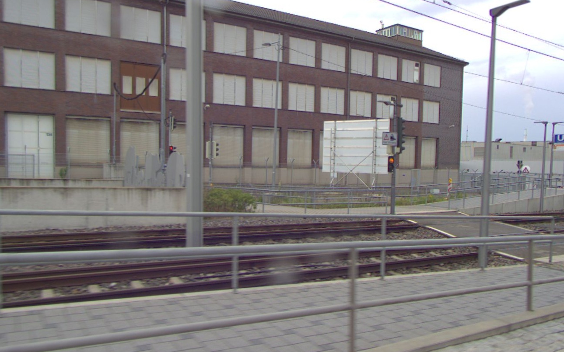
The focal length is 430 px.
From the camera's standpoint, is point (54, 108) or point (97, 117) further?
point (97, 117)

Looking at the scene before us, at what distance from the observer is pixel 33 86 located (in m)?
30.6

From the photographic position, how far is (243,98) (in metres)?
40.3

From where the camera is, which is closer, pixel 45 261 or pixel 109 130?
pixel 45 261

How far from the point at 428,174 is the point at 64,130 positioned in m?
43.4

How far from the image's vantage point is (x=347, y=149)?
26.1 metres

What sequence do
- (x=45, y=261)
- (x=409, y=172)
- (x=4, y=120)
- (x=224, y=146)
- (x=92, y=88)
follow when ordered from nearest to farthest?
(x=45, y=261), (x=4, y=120), (x=92, y=88), (x=224, y=146), (x=409, y=172)

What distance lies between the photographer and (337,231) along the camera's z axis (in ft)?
41.2

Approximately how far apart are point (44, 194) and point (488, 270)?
34.2 ft

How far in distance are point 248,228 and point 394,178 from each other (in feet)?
139

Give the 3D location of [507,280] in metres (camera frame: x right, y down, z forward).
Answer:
(3.33, 1.50, 6.67)

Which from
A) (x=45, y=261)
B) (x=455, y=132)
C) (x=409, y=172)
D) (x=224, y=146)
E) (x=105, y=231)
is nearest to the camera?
(x=45, y=261)

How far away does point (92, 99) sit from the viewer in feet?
107

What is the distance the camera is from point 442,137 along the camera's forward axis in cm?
5751

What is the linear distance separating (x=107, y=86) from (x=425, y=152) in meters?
39.5

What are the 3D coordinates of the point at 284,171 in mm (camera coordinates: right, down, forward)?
(222, -405, 43327)

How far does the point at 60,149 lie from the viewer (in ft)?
104

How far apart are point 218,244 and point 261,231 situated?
1733mm

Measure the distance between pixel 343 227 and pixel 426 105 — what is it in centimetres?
4695

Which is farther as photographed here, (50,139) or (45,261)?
(50,139)

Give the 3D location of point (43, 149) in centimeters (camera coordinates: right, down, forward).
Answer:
(-1806, -191, 3136)

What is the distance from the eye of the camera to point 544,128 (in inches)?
1151

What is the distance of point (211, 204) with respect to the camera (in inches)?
556
